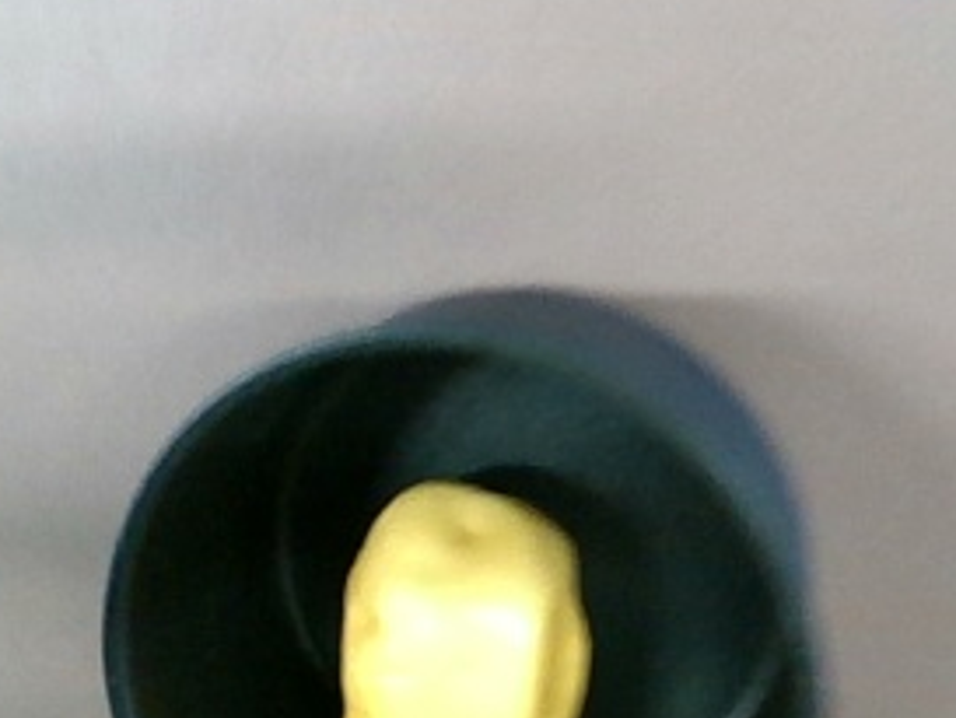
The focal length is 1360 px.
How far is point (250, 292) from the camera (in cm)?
39.7
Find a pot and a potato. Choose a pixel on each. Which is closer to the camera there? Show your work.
Pot: at (215, 670), depth ≈ 35.8 cm
Potato: at (463, 653), depth ≈ 32.4 cm
Compare the depths: 32.4 < 35.8
Closer: potato
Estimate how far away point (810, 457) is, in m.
0.371
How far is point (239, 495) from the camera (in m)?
0.367
